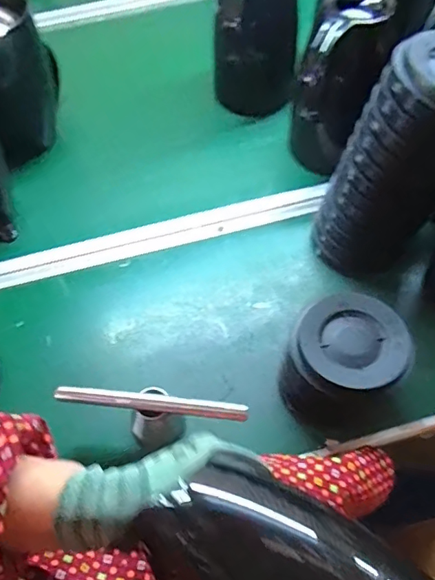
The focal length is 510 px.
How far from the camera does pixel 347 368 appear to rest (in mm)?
495

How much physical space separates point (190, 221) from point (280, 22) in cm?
33.8

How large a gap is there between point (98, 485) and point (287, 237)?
1.594ft

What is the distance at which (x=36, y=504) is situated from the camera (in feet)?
0.983

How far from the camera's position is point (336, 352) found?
1.669ft

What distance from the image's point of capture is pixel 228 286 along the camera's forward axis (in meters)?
0.677

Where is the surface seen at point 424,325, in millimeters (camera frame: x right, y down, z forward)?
(260, 54, 647)

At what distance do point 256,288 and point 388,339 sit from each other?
20.7 cm

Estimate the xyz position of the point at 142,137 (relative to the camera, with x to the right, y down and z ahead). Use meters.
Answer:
(-0.122, -0.228, 0.882)

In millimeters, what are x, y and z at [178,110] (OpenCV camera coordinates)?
(-64, -274, 900)

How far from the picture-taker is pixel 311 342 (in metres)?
0.510

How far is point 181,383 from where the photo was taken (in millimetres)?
610

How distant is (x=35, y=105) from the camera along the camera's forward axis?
32.28 inches

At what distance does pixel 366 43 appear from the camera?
70.9 cm

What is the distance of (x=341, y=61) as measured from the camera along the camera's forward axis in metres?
0.718

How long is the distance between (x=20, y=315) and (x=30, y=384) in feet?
0.328
